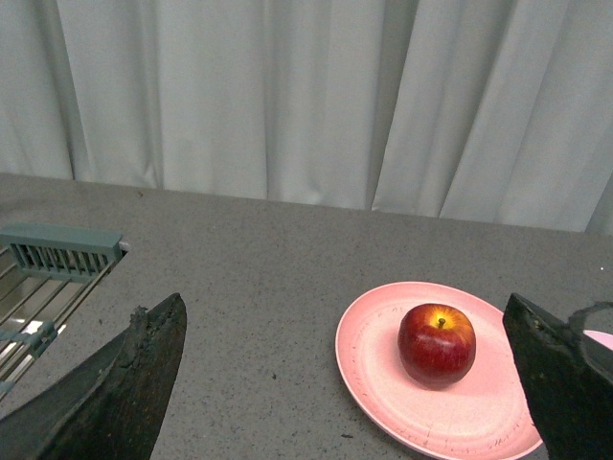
When laying out callouts, which side of the apple, left or right, is nearer the gripper? Format: JSON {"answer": "left"}
I want to add a text label beside the apple on its side facing the gripper. Should it go to the right or left of the apple? Format: JSON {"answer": "left"}
